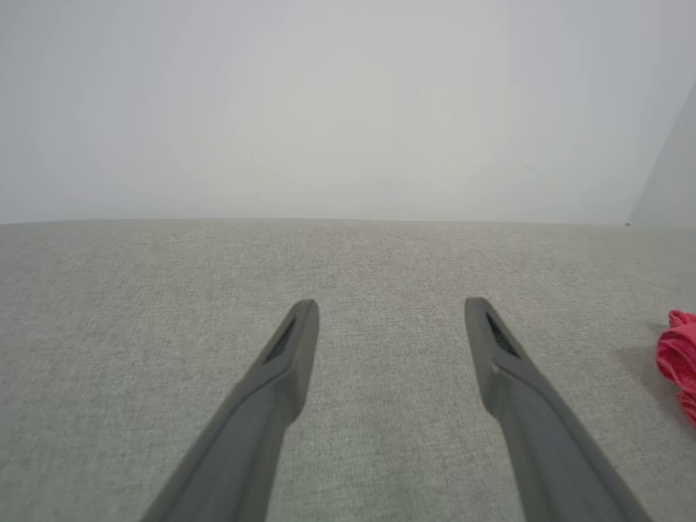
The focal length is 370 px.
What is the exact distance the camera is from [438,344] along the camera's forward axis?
0.22 metres

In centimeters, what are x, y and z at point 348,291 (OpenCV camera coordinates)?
(0.1, 2.2, 26.7)

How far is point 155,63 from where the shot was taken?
0.44 metres

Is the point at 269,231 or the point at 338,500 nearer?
the point at 338,500

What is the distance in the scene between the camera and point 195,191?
530mm

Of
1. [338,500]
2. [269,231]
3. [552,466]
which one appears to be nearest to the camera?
[552,466]

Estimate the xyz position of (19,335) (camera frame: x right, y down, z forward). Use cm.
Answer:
(-19.2, 4.3, 23.6)

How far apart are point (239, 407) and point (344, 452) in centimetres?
11.7

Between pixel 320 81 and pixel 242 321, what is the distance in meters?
0.35

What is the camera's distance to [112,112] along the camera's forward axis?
1.532ft

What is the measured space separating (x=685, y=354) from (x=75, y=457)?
1.002 ft

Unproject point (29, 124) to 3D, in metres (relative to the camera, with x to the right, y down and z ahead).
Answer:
(-0.375, -0.162, 0.465)

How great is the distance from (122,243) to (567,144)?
613mm

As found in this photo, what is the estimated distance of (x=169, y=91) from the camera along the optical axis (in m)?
0.46

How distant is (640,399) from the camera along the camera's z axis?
189mm

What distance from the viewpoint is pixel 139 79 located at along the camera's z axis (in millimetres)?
450

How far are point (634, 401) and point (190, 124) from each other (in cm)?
52.7

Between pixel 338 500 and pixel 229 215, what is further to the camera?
pixel 229 215

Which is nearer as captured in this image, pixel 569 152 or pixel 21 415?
pixel 21 415

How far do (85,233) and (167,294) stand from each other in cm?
13.9

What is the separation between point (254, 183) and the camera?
531mm

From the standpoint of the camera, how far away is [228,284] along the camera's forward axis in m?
0.28

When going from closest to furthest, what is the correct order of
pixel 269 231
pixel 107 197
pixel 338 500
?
pixel 338 500 → pixel 269 231 → pixel 107 197
